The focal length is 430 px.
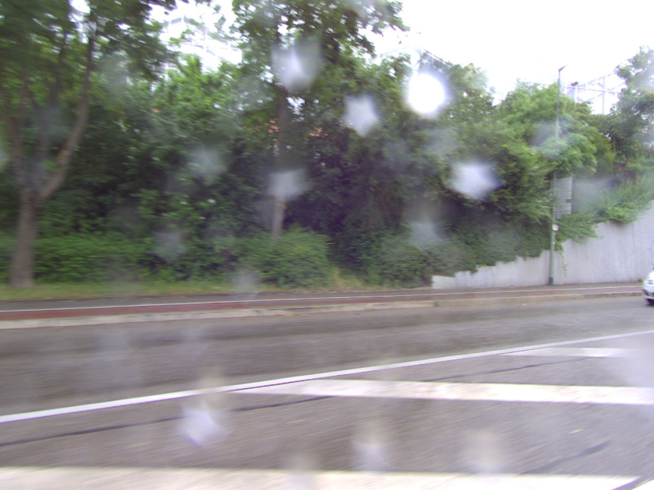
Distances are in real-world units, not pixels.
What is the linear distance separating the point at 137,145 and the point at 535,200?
47.6 feet

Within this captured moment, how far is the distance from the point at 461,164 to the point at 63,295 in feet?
40.0

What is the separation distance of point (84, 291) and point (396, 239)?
31.6 feet

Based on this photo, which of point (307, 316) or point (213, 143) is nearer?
point (307, 316)

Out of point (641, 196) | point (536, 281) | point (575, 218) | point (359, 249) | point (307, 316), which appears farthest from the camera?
point (641, 196)

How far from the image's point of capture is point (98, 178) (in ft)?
45.9

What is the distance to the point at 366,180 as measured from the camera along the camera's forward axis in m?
15.0

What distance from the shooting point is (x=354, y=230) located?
53.4 ft

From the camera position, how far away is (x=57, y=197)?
1391cm

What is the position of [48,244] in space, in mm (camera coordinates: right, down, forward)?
(-7780, -12, 11496)

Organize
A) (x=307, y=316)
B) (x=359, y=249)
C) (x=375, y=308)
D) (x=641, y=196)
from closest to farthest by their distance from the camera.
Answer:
(x=307, y=316), (x=375, y=308), (x=359, y=249), (x=641, y=196)

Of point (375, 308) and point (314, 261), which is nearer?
point (375, 308)

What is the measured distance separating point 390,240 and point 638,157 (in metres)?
20.8

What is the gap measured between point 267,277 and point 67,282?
5.61m

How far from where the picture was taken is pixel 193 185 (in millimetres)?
14603

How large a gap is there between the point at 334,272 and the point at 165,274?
5.33m

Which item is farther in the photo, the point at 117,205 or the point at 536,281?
the point at 536,281

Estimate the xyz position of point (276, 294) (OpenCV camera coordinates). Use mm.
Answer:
(-1335, 1228, 11071)

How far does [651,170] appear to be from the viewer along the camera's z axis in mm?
24700

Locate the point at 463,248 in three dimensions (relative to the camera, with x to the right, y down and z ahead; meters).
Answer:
(4.77, 0.11, 15.58)

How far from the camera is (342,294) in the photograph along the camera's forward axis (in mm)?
11506

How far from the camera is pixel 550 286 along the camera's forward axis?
1461cm

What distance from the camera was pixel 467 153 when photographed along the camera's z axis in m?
15.2
